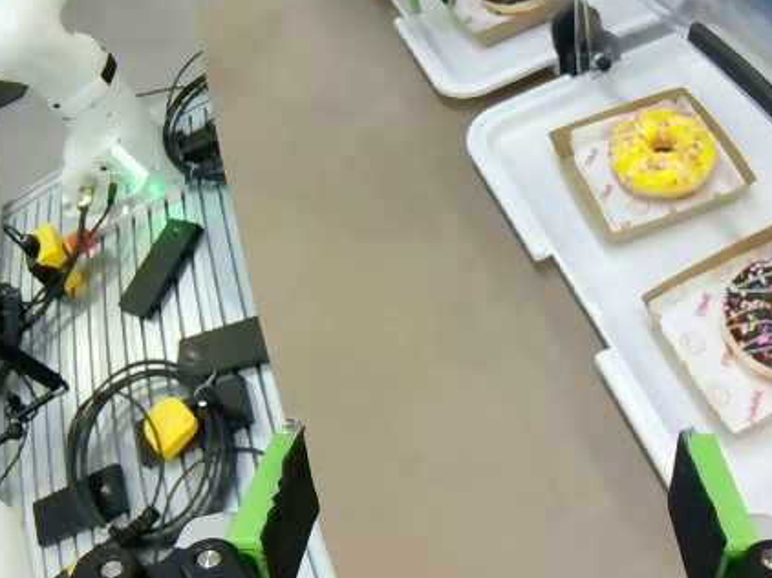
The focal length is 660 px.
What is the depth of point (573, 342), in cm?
50.7
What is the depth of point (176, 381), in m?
0.71
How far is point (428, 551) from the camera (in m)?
0.44
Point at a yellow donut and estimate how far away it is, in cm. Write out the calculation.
Position in the image: (663, 147)
Endpoints: (611, 154), (714, 154)
Span in the image = 714 - 611 = 103 px
Physical span ≈ 9.1 cm
Depth = focal length · physical span / span in the image = 660 · 9.1 / 103 = 58.3 cm
